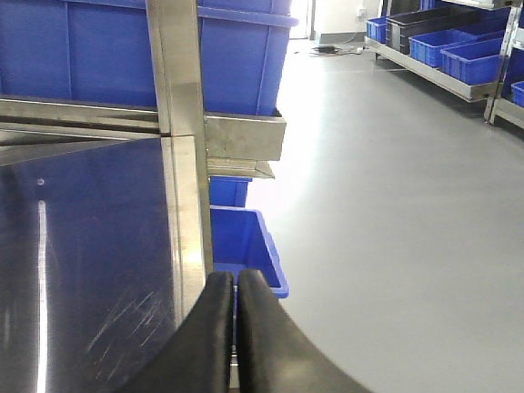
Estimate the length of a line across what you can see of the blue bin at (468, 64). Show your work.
Real size: about 37.2 cm
Edges: (443, 70), (500, 58)
Size in the image = sqrt((500 - 443)^2 + (70 - 58)^2) = 58 px
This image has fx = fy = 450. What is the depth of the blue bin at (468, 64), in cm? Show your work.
Depth = focal length * real size / size in the image = 450 * 37.2 / 58 = 288.6 cm
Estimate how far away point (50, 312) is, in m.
0.33
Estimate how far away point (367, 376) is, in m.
1.23
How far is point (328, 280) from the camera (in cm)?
156.9
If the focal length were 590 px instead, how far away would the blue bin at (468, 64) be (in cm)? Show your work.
Depth = focal length * real size / size in the image = 590 * 37.2 / 58 = 378.4 cm
